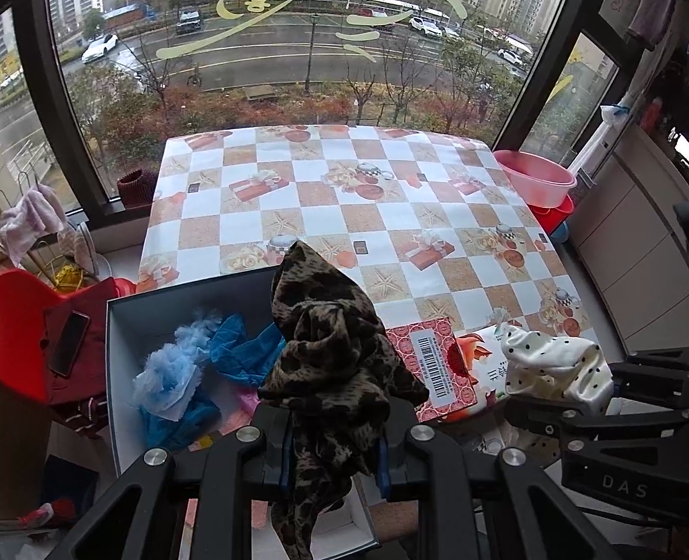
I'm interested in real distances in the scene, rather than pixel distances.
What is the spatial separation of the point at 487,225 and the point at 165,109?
96.2 centimetres

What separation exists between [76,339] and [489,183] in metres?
1.028

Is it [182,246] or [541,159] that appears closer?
[182,246]

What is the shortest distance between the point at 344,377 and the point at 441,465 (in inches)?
1.61

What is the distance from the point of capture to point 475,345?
1.092ft

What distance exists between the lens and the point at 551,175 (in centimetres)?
110.6

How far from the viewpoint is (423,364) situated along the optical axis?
0.220 metres

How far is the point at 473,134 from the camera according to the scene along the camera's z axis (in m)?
1.195

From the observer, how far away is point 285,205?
1.595ft

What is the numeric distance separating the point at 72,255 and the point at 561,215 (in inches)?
81.22

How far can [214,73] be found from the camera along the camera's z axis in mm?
715

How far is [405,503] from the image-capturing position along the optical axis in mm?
275

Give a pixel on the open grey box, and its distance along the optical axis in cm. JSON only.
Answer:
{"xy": [113, 357], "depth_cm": 23.3}

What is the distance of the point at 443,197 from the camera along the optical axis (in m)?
0.567

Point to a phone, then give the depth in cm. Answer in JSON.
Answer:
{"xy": [69, 342], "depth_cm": 49.4}

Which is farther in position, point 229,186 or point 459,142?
point 459,142

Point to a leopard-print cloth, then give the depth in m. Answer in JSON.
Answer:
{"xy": [336, 352], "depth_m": 0.091}

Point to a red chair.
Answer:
[5, 327]

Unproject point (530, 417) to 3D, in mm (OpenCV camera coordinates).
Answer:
(95, 67, 124)

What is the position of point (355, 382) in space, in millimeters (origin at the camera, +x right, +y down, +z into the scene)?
(3, 32, 92)
